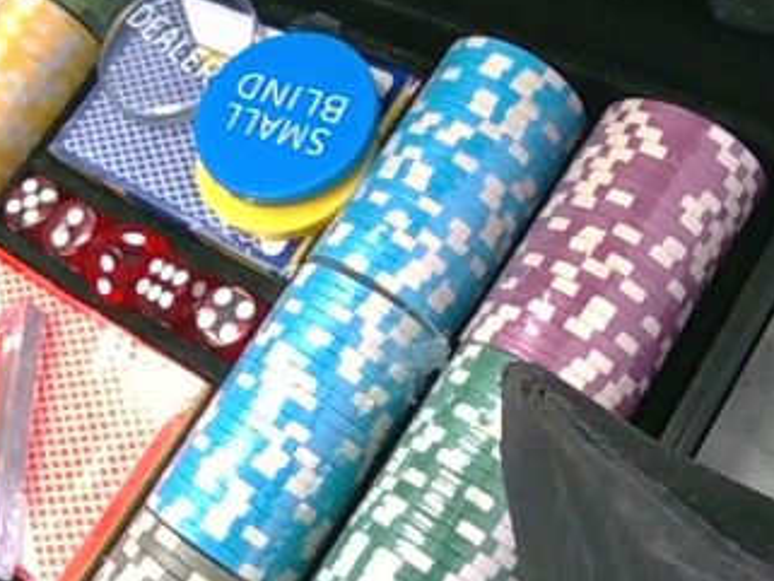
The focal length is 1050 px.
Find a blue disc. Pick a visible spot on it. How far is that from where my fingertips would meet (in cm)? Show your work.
Where the fingertips would meet: pixel (236, 382), depth ≈ 14.9 cm
Blue disc: pixel (290, 104), depth ≈ 27.3 cm
Ahead = object depth − fingertip depth = 27.3 − 14.9 = 12.4 cm
Right of the fingertips ≈ 0.9 cm
Down from the fingertips ≈ -5.7 cm
Distance = √(ahead² + right² + down²) = √(12.4² + 0.9² + (-5.7)²) = 13.7 cm
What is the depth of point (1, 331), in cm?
28.2
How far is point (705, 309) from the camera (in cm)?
22.9
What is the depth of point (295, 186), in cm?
26.3
